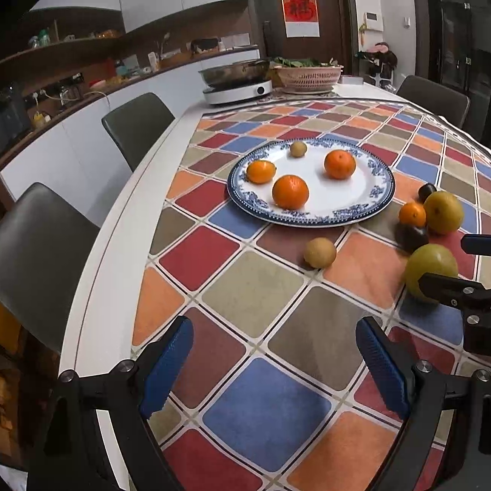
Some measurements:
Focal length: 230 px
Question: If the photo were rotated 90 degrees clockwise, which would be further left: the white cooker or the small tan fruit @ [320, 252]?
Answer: The small tan fruit

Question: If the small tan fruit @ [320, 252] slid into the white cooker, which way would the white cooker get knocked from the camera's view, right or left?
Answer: Left

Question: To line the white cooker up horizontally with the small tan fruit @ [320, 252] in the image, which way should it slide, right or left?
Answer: Right

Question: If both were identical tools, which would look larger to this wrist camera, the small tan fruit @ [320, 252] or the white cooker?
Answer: The small tan fruit

